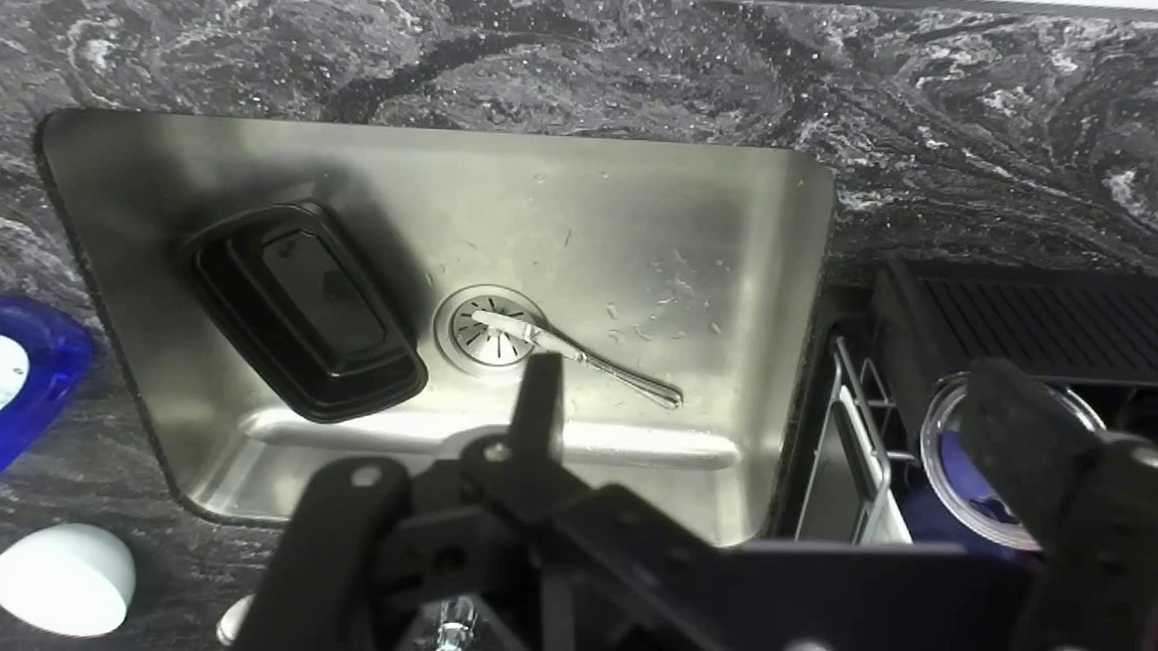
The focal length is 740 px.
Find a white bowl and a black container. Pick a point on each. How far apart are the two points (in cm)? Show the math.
White bowl: at (61, 577), depth: about 64.1 cm
Black container: at (298, 305), depth: about 70.6 cm
Offset in the image plane: about 29.3 cm
Depth offset = 70.6 - 64.1 = 6.5 cm
Straight-line distance = sqrt(offset in the image plane^2 + depth offset^2) = sqrt(29.3^2 + 6.5^2) = 30.0 cm
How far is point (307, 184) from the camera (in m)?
0.65
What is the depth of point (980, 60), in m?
0.42
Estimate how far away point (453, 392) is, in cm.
77.0
